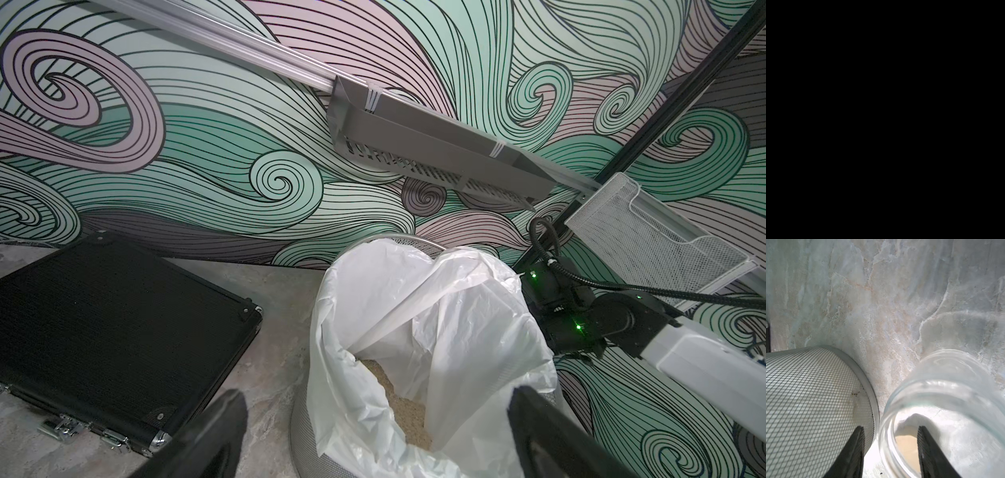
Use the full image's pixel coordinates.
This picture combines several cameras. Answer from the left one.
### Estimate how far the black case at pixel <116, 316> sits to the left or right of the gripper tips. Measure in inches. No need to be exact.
From here, 14 in to the left.

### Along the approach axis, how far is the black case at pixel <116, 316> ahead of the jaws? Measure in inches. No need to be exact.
About 9 in.

